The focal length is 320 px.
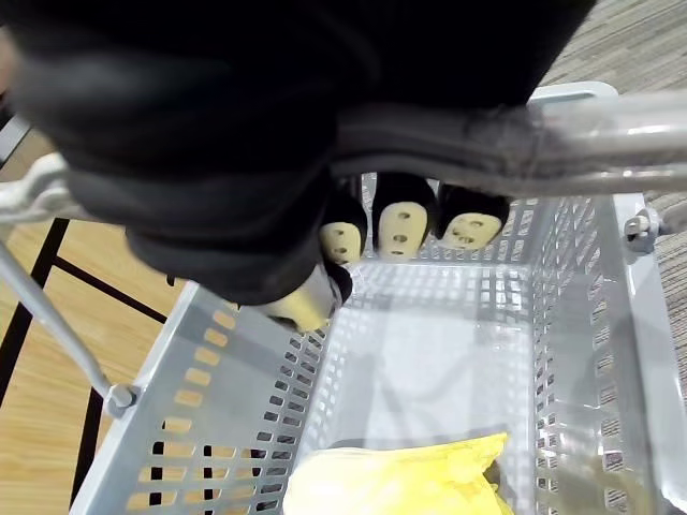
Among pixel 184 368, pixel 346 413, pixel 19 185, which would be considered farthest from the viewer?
pixel 346 413

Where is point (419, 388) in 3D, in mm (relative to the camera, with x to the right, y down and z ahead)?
(85, 120, 327)

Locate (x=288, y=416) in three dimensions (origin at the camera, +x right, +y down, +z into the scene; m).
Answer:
(-0.046, 0.146, 0.322)

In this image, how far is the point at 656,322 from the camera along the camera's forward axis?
12.1cm

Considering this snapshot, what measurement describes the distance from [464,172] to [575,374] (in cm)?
17.1

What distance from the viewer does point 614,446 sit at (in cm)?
12.8

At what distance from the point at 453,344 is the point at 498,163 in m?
0.304

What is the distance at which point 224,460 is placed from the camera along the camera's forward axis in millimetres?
249

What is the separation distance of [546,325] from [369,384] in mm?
175

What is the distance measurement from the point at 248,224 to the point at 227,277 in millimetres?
16

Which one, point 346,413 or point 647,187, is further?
point 346,413

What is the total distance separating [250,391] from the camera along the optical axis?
276 mm

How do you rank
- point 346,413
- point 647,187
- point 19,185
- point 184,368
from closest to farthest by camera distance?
point 647,187
point 19,185
point 184,368
point 346,413

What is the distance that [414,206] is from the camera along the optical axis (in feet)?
0.267

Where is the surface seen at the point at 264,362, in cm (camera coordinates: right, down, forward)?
(-6.4, 8.3, 29.3)

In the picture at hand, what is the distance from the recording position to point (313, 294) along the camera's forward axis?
0.092 m

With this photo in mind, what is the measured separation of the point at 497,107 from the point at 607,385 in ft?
0.467

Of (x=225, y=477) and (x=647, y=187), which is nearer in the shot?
(x=647, y=187)

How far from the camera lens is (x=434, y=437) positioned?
30.0 centimetres

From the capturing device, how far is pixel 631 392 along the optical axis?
0.120m

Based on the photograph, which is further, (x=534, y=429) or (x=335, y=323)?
(x=335, y=323)

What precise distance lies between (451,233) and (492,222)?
0.011 m

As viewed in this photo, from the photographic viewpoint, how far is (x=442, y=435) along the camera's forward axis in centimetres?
29.9
